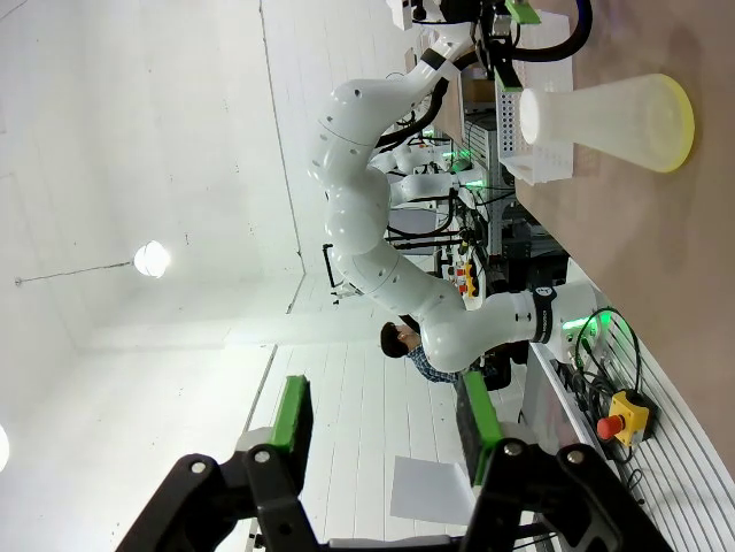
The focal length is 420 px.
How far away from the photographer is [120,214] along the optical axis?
4.564 meters

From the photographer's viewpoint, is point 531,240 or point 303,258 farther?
point 303,258

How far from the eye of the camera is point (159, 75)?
152.49 inches

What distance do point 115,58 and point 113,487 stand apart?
4.443 metres

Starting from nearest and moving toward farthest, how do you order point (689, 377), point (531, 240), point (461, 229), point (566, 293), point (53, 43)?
1. point (689, 377)
2. point (566, 293)
3. point (531, 240)
4. point (461, 229)
5. point (53, 43)

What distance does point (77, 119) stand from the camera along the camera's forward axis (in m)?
3.822

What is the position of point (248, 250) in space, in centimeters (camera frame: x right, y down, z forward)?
(-150.1, -40.5, 496.9)

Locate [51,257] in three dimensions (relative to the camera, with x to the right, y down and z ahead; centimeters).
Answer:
(-353.2, -28.7, 363.3)

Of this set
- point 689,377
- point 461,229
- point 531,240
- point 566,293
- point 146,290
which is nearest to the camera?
point 689,377

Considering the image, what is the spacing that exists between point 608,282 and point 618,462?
44.2 cm

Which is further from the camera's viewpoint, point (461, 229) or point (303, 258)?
point (303, 258)

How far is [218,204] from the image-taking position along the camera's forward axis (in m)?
4.665

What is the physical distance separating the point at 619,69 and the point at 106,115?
5264 mm

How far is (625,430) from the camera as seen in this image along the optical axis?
60.0 cm

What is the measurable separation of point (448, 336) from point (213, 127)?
4354mm

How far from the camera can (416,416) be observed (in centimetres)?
289.1

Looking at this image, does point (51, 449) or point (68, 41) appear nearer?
point (51, 449)

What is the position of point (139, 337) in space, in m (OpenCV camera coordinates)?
(-2.576, 0.607, 4.124)

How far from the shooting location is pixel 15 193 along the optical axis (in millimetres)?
3033

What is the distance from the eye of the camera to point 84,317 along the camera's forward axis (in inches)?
162.74

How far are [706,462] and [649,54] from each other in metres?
0.557

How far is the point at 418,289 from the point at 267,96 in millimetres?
4111

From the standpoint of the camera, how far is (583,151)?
1.832 ft
